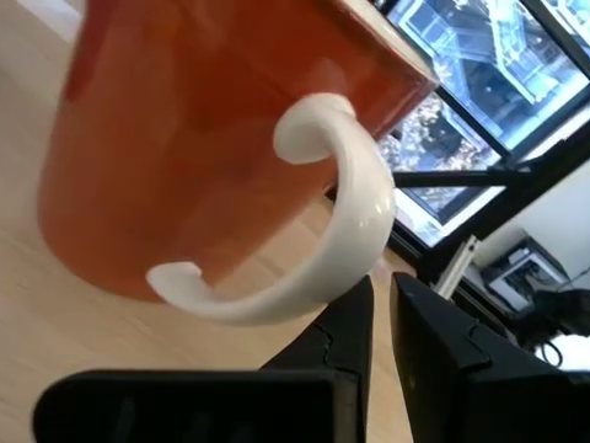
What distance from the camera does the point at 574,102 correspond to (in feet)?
8.926

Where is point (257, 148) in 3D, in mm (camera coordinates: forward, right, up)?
(102, -9, 18)

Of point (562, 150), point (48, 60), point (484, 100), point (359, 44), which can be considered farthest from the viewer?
point (484, 100)

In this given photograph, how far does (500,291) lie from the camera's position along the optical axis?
10.103 feet

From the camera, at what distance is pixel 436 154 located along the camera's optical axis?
10.568ft

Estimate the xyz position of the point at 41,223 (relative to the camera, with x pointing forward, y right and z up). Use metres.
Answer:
(0.141, -0.084, -0.001)

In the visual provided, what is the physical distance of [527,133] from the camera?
287.1cm

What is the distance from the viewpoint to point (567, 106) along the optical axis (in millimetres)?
2750

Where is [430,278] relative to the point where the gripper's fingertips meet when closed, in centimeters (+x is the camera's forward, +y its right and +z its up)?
(53.0, 20.3, -7.4)

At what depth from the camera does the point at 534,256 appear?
2929 mm

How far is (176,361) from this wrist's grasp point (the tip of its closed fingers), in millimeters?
74

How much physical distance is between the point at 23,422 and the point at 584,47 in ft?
11.276

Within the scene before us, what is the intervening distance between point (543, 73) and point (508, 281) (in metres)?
1.591

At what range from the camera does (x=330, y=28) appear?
3.21 inches

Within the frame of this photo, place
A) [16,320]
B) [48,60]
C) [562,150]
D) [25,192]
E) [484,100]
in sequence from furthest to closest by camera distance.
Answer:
[484,100] > [562,150] > [48,60] > [25,192] > [16,320]

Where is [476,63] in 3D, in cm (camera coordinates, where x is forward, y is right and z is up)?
(279.2, 132.5, 115.6)

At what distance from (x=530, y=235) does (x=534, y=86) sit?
111.1cm

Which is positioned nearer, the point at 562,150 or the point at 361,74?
the point at 361,74

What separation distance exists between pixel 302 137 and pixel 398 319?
45mm

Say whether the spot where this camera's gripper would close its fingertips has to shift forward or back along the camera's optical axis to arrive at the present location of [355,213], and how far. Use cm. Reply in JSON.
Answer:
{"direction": "back", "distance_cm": 3.1}

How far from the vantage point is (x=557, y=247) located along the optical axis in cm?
286.9

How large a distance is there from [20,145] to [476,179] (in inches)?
21.18

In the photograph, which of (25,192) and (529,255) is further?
(529,255)

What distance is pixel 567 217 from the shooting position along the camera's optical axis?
9.077 feet

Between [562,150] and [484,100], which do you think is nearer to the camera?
[562,150]

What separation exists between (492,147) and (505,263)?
0.950 meters

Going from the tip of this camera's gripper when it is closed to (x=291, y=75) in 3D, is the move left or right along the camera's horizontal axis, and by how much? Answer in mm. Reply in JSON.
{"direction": "left", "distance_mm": 22}
